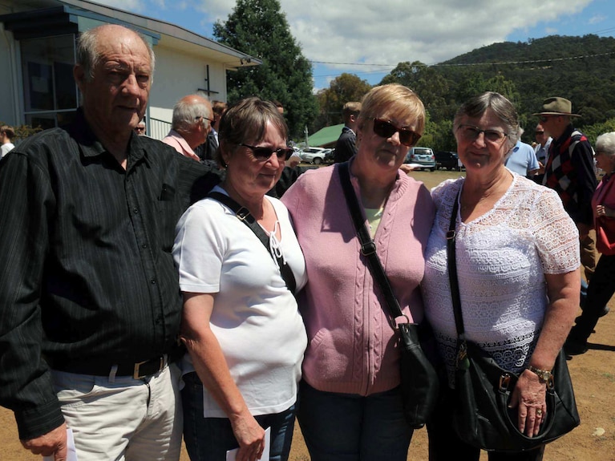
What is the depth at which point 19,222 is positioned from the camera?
155cm

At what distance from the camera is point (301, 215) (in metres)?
2.30

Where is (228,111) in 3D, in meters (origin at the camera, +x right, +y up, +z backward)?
(-0.32, 0.48, -2.04)

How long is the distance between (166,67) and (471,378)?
54.6ft

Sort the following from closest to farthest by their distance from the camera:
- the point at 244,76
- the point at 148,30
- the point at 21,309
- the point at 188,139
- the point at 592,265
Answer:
the point at 21,309 < the point at 188,139 < the point at 592,265 < the point at 148,30 < the point at 244,76

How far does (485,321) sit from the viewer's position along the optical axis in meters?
2.15

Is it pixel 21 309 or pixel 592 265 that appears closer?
pixel 21 309

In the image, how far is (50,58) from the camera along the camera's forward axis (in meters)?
13.4

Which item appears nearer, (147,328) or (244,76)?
(147,328)

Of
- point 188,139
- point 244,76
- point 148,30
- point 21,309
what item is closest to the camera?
point 21,309

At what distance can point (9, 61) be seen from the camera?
13.2 meters

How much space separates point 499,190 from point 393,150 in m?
0.52

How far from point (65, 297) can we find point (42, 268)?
114mm

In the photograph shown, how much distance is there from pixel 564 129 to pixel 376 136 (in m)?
4.06

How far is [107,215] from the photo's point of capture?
168 centimetres

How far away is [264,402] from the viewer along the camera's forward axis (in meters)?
1.95

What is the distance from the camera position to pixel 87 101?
178cm

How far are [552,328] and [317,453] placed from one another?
117 cm

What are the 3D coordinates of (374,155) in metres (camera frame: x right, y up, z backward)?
(0.30, 0.33, -2.22)

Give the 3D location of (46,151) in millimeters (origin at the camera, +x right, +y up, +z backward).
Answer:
(-843, 256, -1625)

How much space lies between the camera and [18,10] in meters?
13.4

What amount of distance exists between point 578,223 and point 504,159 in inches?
145

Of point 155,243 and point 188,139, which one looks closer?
point 155,243
